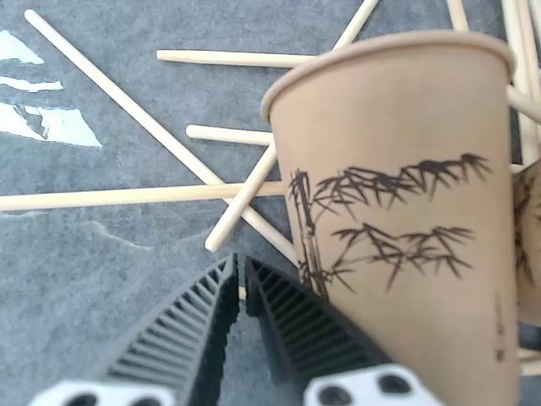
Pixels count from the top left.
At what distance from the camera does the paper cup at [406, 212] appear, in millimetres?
approx. 89 mm

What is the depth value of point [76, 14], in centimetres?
approx. 18.5 cm

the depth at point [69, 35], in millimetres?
approx. 181 mm

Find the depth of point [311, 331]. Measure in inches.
approx. 3.5 in

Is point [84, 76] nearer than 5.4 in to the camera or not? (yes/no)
no

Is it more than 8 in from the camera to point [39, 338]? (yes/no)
no

